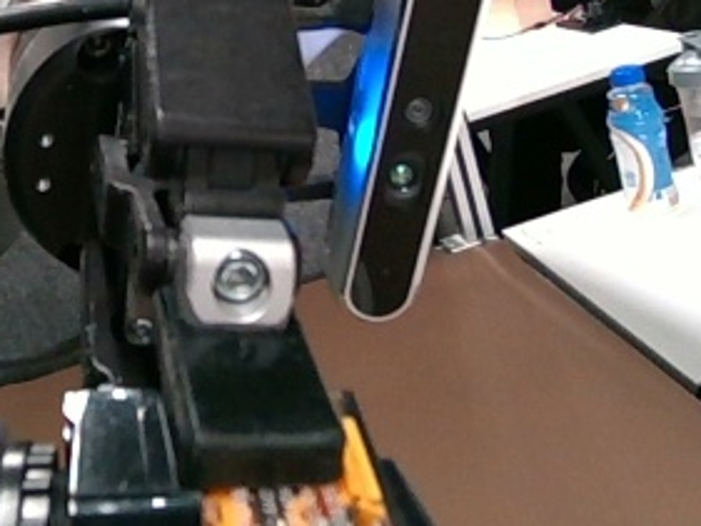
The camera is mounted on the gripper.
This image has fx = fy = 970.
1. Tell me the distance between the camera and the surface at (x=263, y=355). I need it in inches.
6.1
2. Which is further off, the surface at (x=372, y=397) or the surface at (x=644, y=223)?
surface at (x=644, y=223)
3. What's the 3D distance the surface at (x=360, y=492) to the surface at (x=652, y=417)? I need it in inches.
33.1
